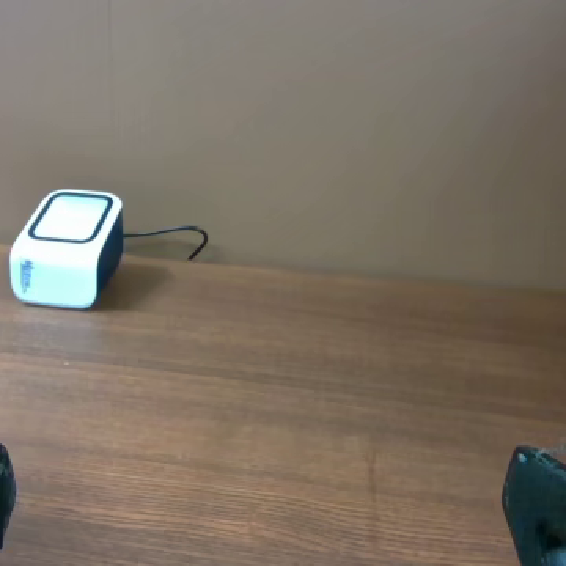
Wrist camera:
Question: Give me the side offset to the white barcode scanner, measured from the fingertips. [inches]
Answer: 7.4 in to the left, roughly.

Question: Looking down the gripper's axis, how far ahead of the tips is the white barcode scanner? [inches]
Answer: 15.2 in forward.

